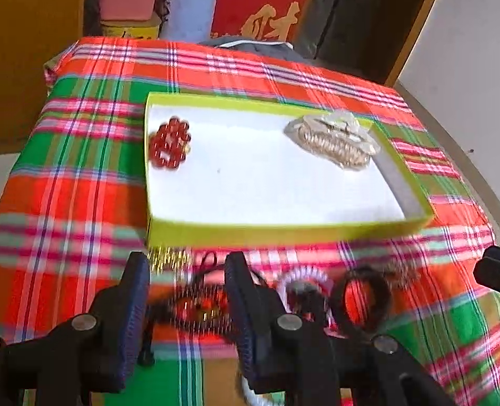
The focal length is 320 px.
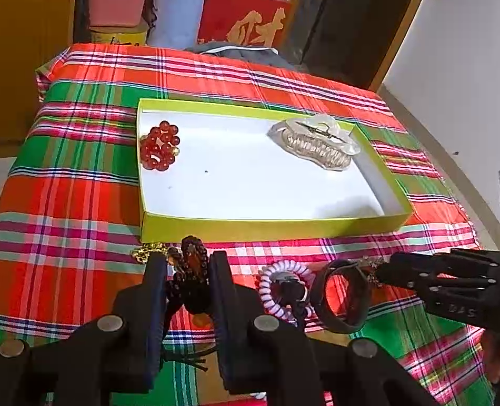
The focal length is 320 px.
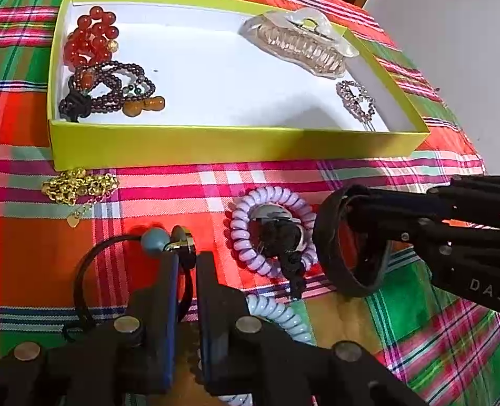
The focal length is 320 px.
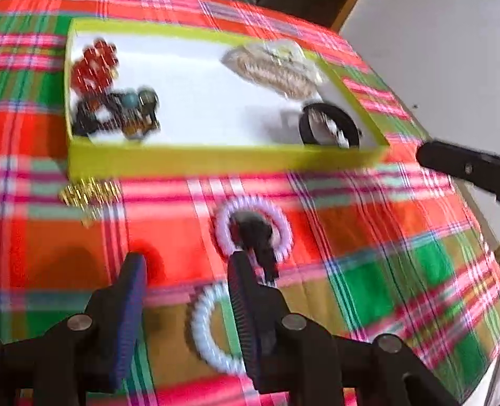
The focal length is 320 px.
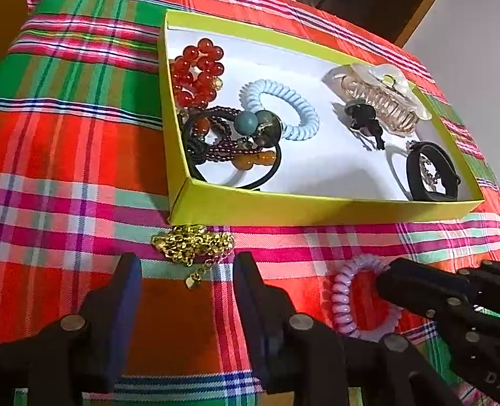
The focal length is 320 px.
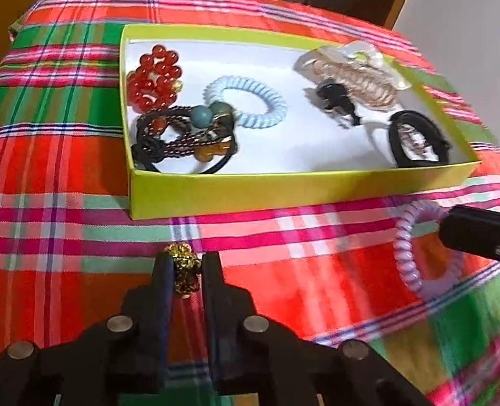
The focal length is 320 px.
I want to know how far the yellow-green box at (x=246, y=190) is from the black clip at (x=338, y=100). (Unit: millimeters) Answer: 131mm
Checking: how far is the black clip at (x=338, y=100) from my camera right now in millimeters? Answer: 232mm
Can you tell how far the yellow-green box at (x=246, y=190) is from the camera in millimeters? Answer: 147mm
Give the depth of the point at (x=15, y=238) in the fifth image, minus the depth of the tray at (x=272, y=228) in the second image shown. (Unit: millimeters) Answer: -145mm
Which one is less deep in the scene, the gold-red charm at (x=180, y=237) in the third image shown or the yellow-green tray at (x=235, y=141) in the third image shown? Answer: the gold-red charm
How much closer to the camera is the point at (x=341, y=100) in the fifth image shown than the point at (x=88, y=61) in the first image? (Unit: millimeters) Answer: 71mm
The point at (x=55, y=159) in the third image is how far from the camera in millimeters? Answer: 129mm
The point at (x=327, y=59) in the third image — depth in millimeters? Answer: 255mm
